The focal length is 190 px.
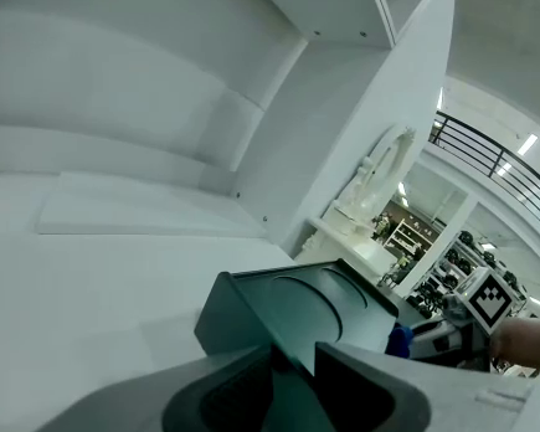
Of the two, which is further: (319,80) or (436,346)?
(319,80)

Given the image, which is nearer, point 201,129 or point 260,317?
point 260,317

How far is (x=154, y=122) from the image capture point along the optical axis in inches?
14.20

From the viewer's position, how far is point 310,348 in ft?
0.386

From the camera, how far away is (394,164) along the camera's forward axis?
1.243 metres

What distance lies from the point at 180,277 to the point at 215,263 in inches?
2.50

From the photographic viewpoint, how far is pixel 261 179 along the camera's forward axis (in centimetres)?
47.9

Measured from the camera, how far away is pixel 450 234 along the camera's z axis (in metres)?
2.334

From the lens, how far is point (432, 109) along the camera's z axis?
121.5cm

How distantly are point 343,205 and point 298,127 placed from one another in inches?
27.17

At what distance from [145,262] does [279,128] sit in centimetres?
40.8

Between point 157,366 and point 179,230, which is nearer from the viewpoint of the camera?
point 157,366

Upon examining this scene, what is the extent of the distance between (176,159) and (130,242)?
0.834ft

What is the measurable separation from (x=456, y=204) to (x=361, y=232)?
12.285 feet

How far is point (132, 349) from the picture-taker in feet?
0.361

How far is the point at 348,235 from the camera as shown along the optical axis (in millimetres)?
996

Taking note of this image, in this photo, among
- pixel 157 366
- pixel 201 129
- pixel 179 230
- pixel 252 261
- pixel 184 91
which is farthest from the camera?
pixel 201 129

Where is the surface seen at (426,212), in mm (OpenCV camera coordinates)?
(3685, -217, 3613)

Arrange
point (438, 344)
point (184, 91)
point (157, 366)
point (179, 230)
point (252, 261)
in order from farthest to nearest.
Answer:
point (184, 91) > point (252, 261) > point (179, 230) > point (438, 344) > point (157, 366)

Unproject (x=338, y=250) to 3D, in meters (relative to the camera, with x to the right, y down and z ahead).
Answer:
(0.333, 0.161, 0.860)

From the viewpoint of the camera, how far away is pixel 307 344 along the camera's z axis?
4.70 inches

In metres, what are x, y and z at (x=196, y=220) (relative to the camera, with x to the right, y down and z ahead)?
(-0.133, 0.006, 0.334)

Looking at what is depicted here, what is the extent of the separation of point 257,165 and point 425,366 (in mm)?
496
